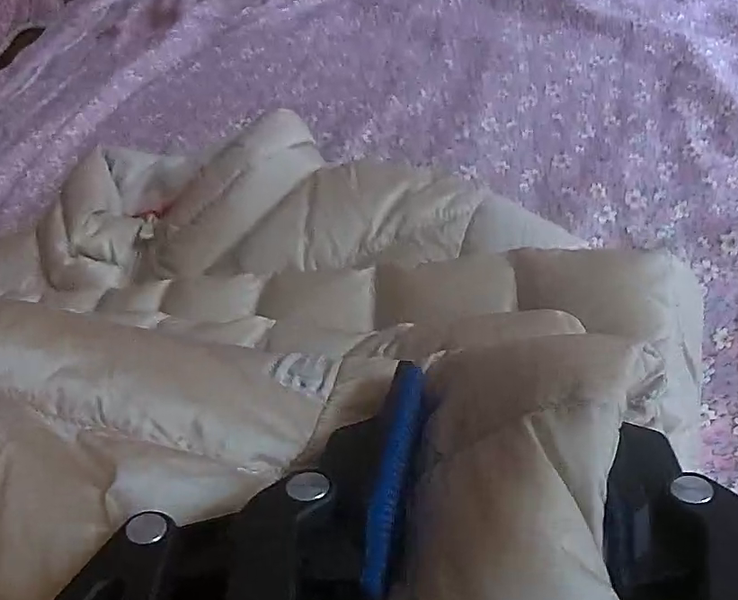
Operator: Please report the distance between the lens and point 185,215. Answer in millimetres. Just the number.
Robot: 254
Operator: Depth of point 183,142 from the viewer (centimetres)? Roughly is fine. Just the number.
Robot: 36
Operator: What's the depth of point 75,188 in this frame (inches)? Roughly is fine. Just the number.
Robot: 12
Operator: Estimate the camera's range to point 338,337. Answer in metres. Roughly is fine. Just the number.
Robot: 0.17
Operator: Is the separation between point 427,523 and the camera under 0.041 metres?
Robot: No
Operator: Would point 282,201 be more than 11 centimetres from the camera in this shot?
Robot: Yes
